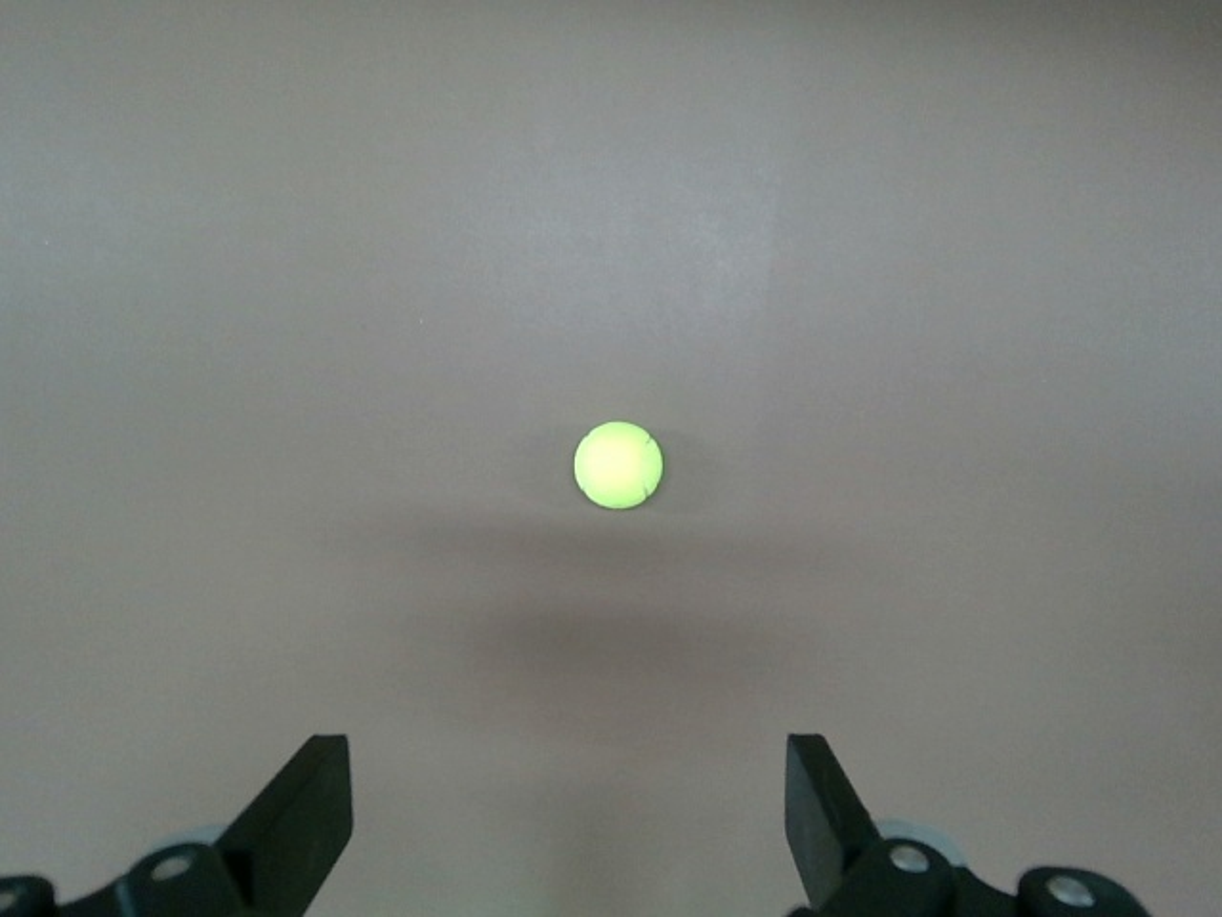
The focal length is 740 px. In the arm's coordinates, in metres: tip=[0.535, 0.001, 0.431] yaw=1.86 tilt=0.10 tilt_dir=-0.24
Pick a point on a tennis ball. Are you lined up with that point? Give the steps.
Tennis ball: at (619, 465)
Spot straight below the gripper: (627, 462)
Error right in the picture ≈ -0.006 m
Error up in the picture ≈ -0.002 m
Picture right, in the arm's axes = (cos(yaw), sin(yaw)) = (cos(1.86), sin(1.86)) = (-0.285, 0.958)
Picture up, in the arm's axes = (-sin(yaw), cos(yaw)) = (-0.958, -0.285)
Move = error right * picture right + error up * picture up = -0.006 * (-0.285, 0.958) + (-0.002) * (-0.958, -0.285) = (0.004, -0.005) m
Target = tip + move = (0.535, 0.001) + (0.004, -0.005) = (0.539, -0.004) m
Length of the move = sqrt(0.004^2 + (-0.005)^2) = 0.006 m
Lined up (within 0.02 m)? 0.006 < 0.02, so yes
